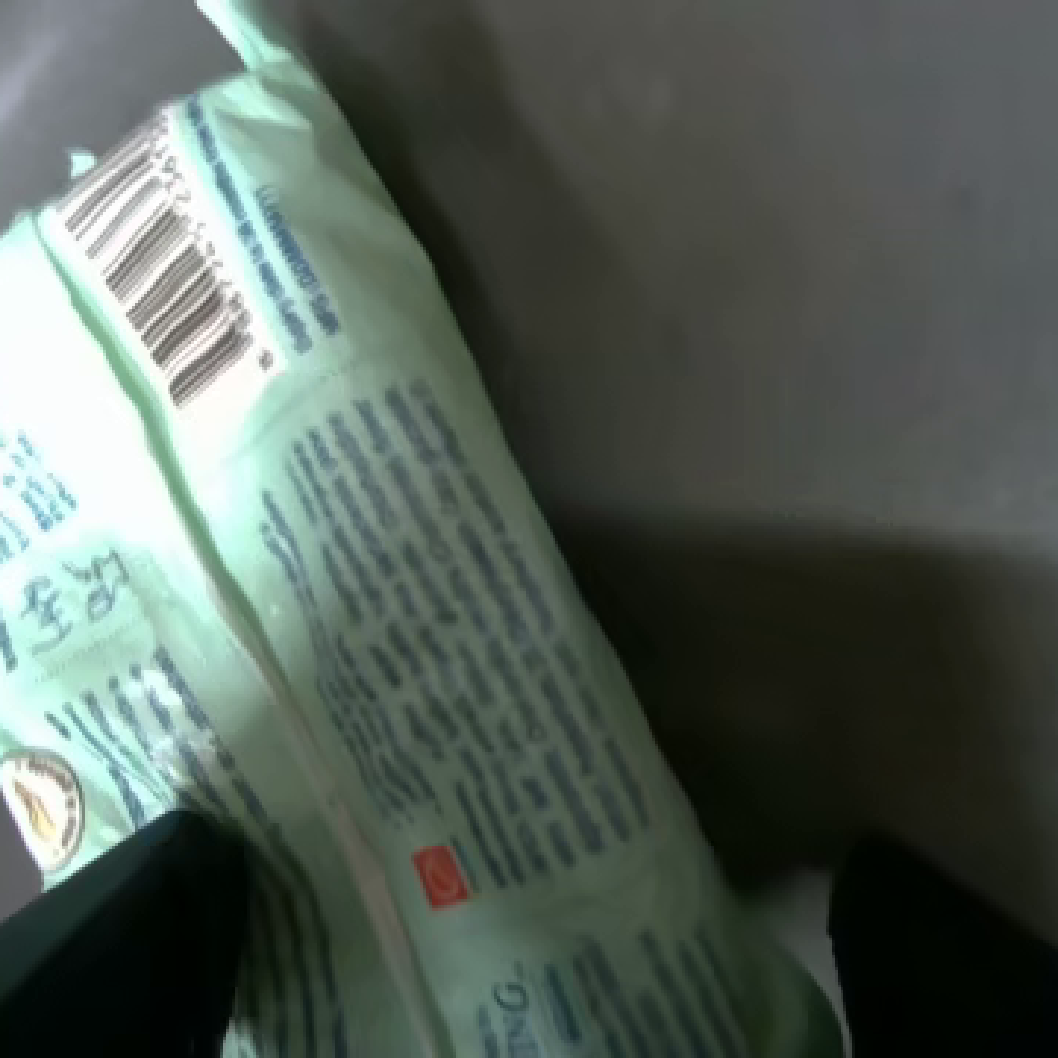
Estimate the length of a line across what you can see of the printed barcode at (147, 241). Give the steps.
Real size ≈ 2.3 cm
Opposite edges: (106, 156), (214, 381)
Size in the image = √((214 - 106)² + (381 - 156)²) = 250 px
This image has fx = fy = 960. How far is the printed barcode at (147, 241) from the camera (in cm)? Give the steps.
Depth = focal length × real size / size in the image = 960 × 2.3 / 250 = 8.8 cm
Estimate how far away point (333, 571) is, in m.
0.082
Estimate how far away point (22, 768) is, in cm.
9.4
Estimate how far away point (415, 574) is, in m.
0.081
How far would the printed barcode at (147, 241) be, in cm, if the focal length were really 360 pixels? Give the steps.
Depth = focal length × real size / size in the image = 360 × 2.3 / 250 = 3.3 cm
